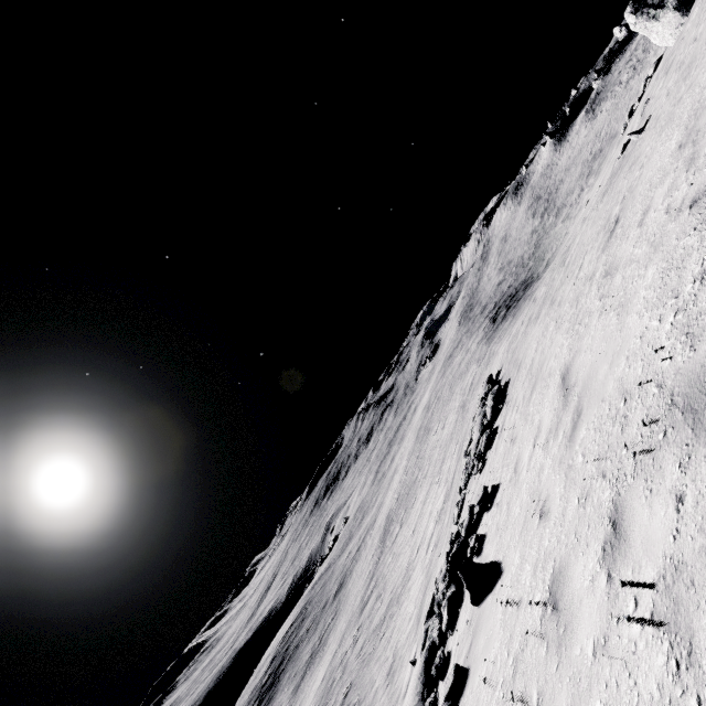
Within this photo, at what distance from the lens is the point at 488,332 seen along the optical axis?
4100 cm

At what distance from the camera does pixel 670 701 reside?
69.2 inches

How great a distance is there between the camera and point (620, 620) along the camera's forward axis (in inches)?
92.6

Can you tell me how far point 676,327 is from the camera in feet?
10.2

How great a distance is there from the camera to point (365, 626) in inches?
1041

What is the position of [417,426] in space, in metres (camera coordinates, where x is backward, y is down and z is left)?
(-59.09, 12.28, -10.80)

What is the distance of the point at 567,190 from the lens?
61.7 m

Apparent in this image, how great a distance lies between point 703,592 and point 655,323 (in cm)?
266

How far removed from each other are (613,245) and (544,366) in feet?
9.63

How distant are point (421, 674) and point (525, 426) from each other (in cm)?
612

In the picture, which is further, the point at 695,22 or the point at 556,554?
the point at 695,22

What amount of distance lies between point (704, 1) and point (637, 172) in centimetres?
816

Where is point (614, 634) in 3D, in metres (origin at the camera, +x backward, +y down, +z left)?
(-2.35, 1.88, -1.75)

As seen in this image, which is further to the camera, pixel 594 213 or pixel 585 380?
pixel 594 213

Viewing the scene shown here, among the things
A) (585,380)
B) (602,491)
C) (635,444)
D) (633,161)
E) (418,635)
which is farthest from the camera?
(418,635)

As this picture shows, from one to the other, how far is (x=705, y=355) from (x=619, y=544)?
1.54 metres

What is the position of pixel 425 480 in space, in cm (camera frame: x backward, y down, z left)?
(-3334, 1204, -683)

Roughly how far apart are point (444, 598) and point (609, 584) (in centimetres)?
730

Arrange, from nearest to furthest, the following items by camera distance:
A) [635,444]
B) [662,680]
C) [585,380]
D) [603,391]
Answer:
[662,680] → [635,444] → [603,391] → [585,380]

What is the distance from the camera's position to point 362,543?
54.3m

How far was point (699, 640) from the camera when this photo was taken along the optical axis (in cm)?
172

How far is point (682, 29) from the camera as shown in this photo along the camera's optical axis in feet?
47.9

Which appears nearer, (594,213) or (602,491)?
(602,491)
